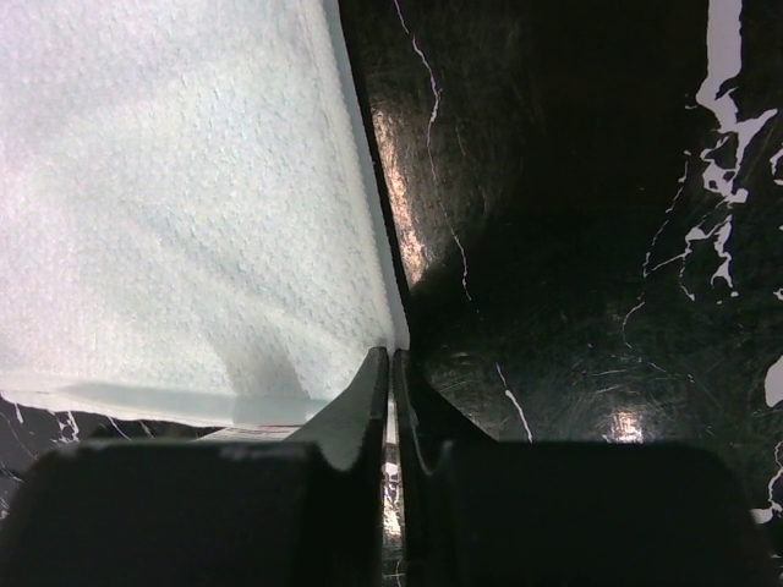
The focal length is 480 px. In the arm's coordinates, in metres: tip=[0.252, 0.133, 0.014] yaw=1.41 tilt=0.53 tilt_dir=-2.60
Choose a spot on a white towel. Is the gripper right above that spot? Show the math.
White towel: pixel (197, 275)
Going straight down, the gripper lands at: (393, 357)
Error right in the picture ≈ -0.067 m
Error up in the picture ≈ 0.021 m
Picture right, in the arm's axes = (cos(yaw), sin(yaw)) = (cos(1.41), sin(1.41)) = (0.160, 0.987)
Picture up, in the arm's axes = (-sin(yaw), cos(yaw)) = (-0.987, 0.160)
Move = error right * picture right + error up * picture up = -0.067 * (0.160, 0.987) + 0.021 * (-0.987, 0.160) = (-0.031, -0.063) m
New position = tip + move = (0.252, 0.133) + (-0.031, -0.063) = (0.221, 0.070) m
Length of the move = sqrt((-0.031)^2 + (-0.063)^2) = 0.070 m
Lined up (within 0.02 m)? 0.070 >= 0.02, so no
